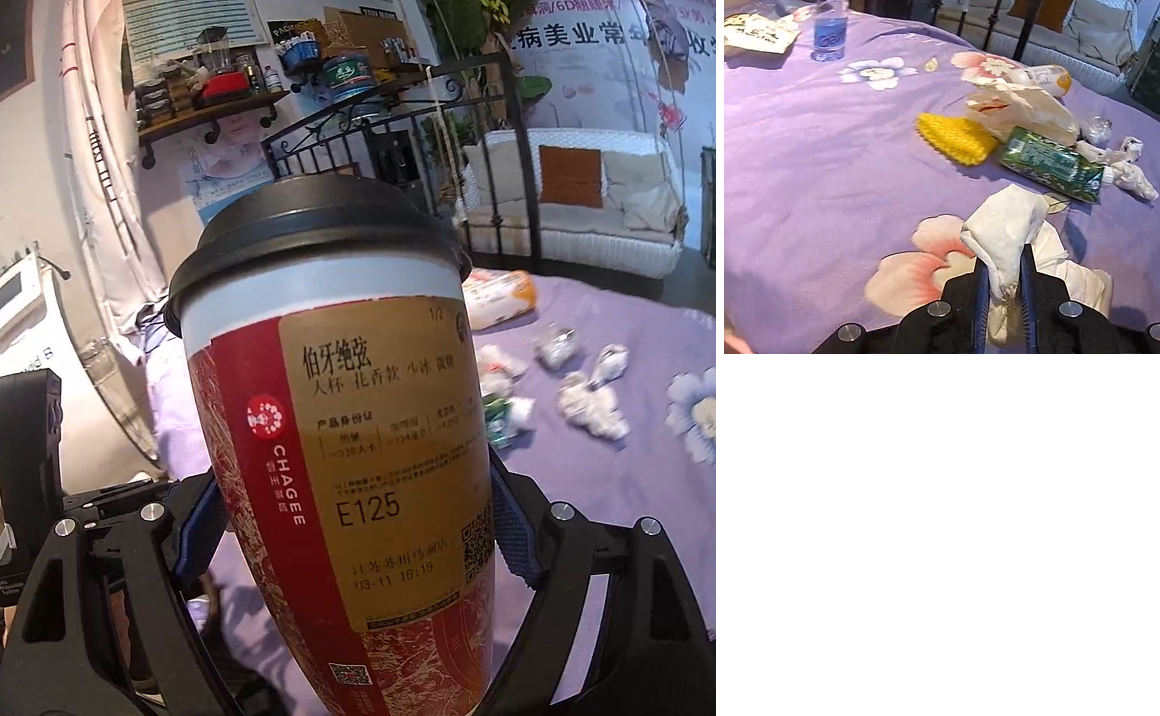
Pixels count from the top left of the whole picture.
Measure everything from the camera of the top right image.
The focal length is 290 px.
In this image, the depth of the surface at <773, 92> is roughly 39 cm.
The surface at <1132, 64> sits 112 cm from the camera.
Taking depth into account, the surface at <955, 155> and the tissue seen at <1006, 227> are 20 cm apart.
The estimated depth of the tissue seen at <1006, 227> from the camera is 11 cm.
